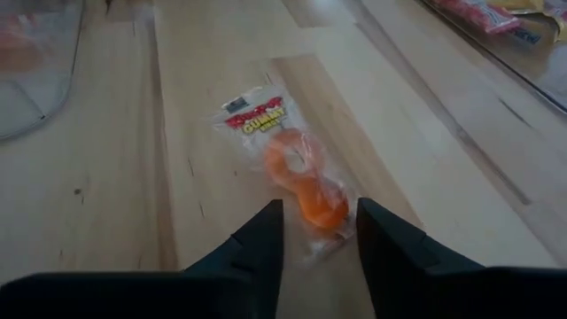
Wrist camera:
From where the picture was taken, the surface at 291,114 is about 146 millimetres away.
The camera sees the surface at 67,164 at a depth of 120 millimetres.
The surface at 249,31 sits 189 millimetres from the camera.
Checking the surface at 466,87 against the surface at 40,138, the farther from the camera turns out to be the surface at 466,87.
The surface at 244,160 lies at roughly 127 millimetres from the camera.
